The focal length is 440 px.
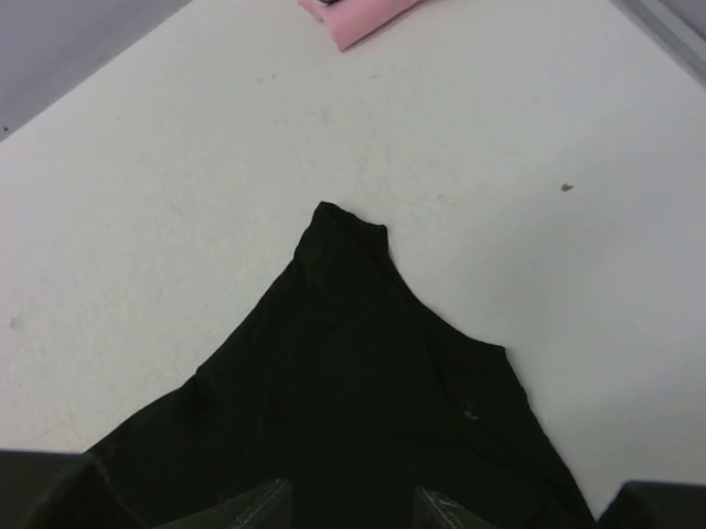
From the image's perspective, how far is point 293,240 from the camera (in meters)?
0.33

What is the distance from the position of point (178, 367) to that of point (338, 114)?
23.4cm

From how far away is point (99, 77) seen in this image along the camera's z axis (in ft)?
1.27

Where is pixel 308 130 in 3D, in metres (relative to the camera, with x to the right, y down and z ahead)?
(-0.031, -0.098, 0.321)

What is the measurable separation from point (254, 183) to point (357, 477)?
0.740 feet

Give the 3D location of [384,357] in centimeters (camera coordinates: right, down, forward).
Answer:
(2.3, 6.4, 29.3)

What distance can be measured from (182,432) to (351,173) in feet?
0.78

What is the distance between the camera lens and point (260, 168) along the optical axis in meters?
0.33

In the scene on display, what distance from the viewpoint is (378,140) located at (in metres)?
0.30

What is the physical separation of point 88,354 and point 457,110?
358 mm

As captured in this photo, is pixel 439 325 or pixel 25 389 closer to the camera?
pixel 439 325

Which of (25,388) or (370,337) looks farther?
(25,388)

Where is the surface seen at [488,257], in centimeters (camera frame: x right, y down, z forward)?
(8.8, -0.4, 27.9)

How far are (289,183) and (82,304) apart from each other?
22.0 centimetres

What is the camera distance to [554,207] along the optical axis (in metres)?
0.27

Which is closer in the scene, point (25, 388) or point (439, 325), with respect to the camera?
point (439, 325)

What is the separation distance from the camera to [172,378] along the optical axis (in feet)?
1.14

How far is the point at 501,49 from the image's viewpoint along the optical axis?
0.28 metres

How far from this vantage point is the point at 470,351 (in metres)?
0.28

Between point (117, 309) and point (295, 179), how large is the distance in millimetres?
192

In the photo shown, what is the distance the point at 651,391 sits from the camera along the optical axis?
24.8 cm
